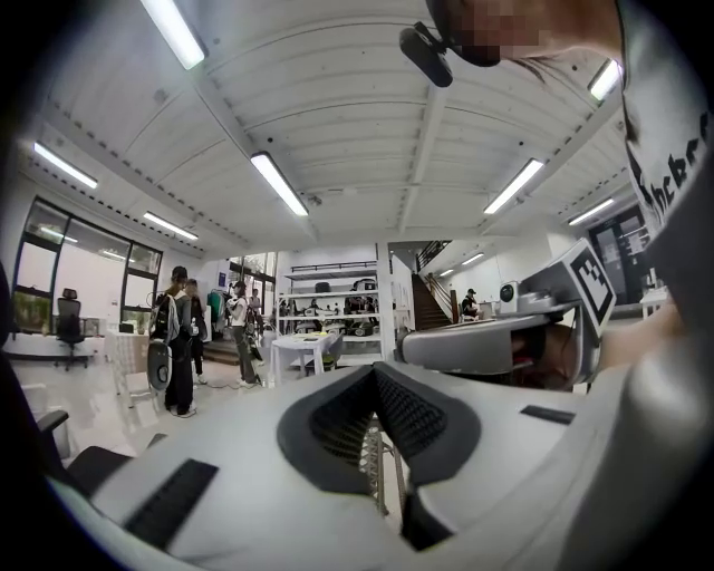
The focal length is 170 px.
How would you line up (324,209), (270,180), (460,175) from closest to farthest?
(270,180) < (460,175) < (324,209)

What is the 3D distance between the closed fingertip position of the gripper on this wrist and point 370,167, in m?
2.216

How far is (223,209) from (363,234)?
97.33 inches

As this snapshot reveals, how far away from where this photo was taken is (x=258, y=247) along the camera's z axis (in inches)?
126.76

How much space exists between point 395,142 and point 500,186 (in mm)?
1774

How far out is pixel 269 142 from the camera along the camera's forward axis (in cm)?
128.7

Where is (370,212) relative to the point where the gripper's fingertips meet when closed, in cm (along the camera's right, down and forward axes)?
(6.3, -120.2, 254.7)

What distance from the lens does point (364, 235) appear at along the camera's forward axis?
3134mm

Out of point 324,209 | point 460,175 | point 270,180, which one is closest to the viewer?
point 270,180

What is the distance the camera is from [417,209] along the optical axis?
2.578 m

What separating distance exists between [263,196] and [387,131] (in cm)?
185.0

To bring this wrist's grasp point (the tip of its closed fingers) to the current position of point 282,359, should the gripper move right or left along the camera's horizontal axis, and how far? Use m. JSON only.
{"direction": "left", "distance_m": 0.963}

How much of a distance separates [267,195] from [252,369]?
2421 millimetres

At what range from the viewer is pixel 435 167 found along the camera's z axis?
1775 mm

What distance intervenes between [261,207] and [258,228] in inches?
25.73

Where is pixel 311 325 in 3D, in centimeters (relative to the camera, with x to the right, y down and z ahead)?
(-87.4, 69.2, 256.2)

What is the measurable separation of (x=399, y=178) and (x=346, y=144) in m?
0.836

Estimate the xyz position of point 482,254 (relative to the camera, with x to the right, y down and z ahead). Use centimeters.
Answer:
(277.6, -64.9, 355.2)

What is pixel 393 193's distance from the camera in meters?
2.235

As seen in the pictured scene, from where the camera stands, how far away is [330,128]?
1.273 metres

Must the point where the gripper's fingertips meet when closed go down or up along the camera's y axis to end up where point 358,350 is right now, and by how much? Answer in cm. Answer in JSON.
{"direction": "down", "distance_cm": 117.4}

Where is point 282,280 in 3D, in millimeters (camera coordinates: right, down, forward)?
(-1499, -24, 2821)

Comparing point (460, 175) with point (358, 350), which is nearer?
point (460, 175)

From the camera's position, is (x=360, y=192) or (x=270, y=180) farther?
(x=360, y=192)

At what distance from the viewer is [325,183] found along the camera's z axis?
200.0cm

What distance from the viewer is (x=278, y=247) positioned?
3.236 metres

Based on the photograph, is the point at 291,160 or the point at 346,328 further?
the point at 346,328
